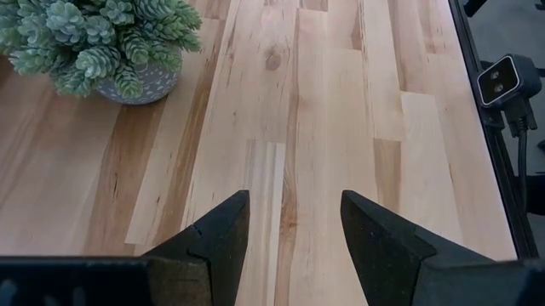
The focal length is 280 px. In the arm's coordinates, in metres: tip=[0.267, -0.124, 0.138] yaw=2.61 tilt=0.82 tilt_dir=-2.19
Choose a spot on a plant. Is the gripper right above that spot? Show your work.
Plant: pixel (80, 39)
Spot straight below the gripper: (270, 253)
Offset right in the picture ~ -0.140 m
Offset up in the picture ~ 0.123 m
Picture right, in the arm's axes = (cos(yaw), sin(yaw)) = (cos(2.61), sin(2.61)) = (-0.862, 0.507)
Picture up, in the arm's axes = (-sin(yaw), cos(yaw)) = (-0.507, -0.862)
Move = offset right * picture right + offset up * picture up = -0.140 * (-0.862, 0.507) + 0.123 * (-0.507, -0.862) = (0.058, -0.177) m
New position = tip + move = (0.267, -0.124) + (0.058, -0.177) = (0.325, -0.301) m
Length of the move = sqrt(0.058**2 + (-0.177)**2) = 0.186 m
Lined up (within 0.02 m)? 0.186 >= 0.02, so no
